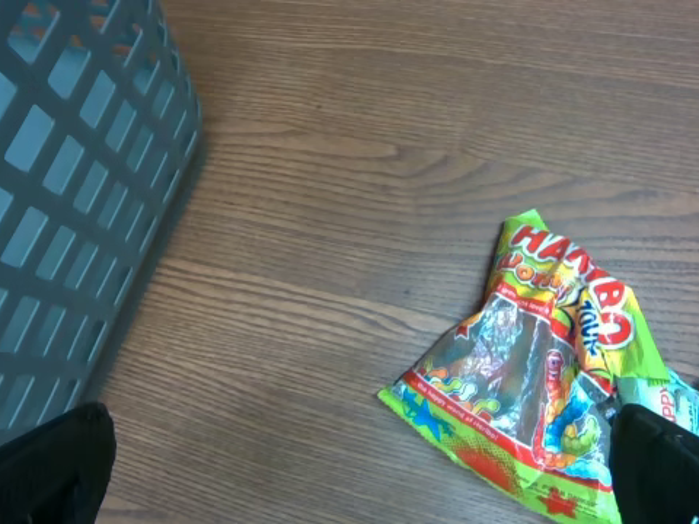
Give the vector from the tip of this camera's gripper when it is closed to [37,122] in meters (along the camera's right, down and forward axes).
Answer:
(-0.130, -0.092, 0.102)

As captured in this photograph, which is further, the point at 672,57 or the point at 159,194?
the point at 672,57

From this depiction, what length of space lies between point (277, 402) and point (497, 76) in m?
0.297

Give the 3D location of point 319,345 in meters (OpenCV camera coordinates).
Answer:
(-0.020, 0.057, 0.321)

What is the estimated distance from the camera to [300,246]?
1.131ft

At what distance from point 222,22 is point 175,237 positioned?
20.5 centimetres

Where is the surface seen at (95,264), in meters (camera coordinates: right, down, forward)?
(-0.140, 0.001, 0.261)

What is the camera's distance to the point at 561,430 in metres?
0.254

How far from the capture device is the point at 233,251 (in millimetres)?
349

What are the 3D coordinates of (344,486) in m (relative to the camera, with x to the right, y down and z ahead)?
(-0.003, 0.140, 0.292)

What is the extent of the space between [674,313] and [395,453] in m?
0.203

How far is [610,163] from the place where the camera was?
0.339 m

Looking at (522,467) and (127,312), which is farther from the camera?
(127,312)

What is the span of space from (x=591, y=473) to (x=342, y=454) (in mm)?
236

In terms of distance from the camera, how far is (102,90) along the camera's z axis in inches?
8.97

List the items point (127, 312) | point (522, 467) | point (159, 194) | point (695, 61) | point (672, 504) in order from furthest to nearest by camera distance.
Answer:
1. point (695, 61)
2. point (127, 312)
3. point (159, 194)
4. point (522, 467)
5. point (672, 504)

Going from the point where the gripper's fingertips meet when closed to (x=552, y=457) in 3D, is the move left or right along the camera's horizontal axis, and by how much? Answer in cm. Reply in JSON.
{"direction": "right", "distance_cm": 11.0}

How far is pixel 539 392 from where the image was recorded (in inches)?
10.32

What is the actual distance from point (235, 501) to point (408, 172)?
0.832ft

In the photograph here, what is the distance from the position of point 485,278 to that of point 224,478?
0.707 ft

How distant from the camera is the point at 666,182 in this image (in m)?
0.330

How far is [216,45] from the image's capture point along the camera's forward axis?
412 mm

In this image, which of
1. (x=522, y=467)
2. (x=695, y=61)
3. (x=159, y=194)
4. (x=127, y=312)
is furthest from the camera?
(x=695, y=61)

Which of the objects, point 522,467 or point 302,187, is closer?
point 522,467

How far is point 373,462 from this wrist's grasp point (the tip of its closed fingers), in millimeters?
220

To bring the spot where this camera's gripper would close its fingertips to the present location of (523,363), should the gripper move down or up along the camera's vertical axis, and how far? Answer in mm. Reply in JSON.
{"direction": "down", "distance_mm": 24}

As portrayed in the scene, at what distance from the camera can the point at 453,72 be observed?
37.8 cm
